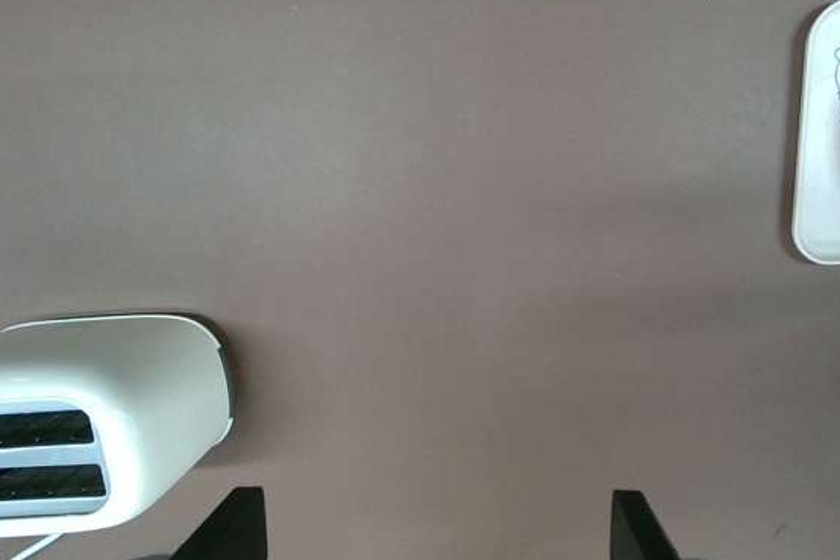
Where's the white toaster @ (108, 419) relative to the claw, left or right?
The white toaster @ (108, 419)? left.
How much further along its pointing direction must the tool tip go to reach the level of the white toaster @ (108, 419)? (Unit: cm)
About 23.5 centimeters along the axis.
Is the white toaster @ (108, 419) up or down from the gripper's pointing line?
Move down.
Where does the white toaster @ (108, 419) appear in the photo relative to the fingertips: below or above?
In the photo, the white toaster @ (108, 419) is above the fingertips.
